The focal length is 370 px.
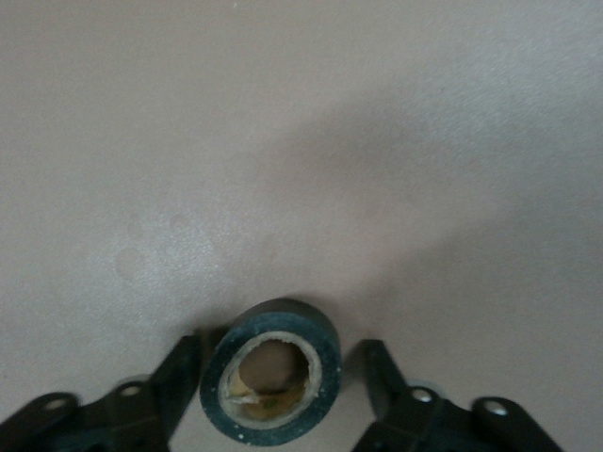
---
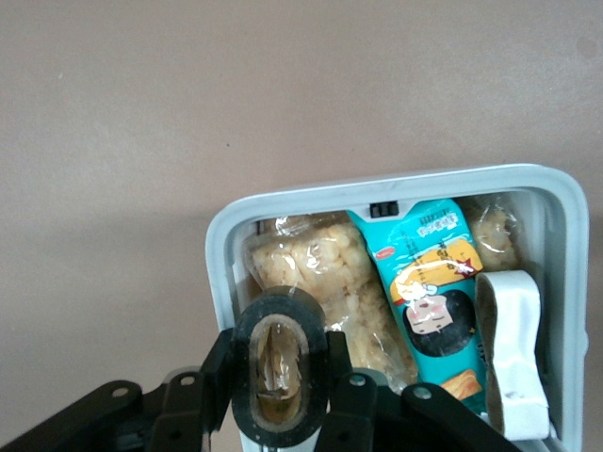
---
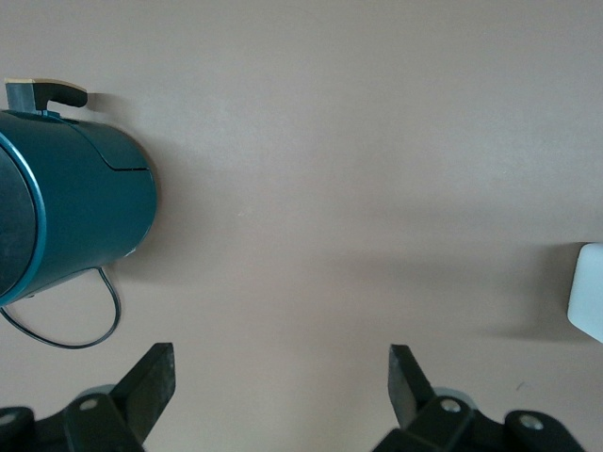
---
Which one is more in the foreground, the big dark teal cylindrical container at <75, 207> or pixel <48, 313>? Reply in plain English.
Should be the big dark teal cylindrical container at <75, 207>.
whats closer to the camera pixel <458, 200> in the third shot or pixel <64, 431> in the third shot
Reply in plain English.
pixel <64, 431> in the third shot
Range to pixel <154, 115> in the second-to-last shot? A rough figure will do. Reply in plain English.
Around 26 centimetres.
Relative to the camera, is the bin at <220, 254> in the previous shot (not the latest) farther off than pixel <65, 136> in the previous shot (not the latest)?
No
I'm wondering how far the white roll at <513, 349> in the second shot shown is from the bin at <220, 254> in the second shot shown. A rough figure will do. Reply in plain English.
About 13 centimetres apart.
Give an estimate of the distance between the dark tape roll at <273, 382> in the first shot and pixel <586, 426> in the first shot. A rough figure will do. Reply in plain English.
Looks like 12 centimetres.
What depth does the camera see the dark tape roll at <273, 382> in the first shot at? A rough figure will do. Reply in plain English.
Somewhere near 15 centimetres.
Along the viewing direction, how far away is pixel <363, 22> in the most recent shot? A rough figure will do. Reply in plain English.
I'd say 55 centimetres.
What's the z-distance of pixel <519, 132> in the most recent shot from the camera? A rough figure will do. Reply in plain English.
The camera is 57 centimetres from pixel <519, 132> in the most recent shot.
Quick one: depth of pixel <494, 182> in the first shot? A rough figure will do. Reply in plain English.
14 centimetres.
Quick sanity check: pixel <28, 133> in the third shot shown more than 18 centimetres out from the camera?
Yes
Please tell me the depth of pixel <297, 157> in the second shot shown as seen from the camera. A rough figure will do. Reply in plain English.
About 26 centimetres from the camera.
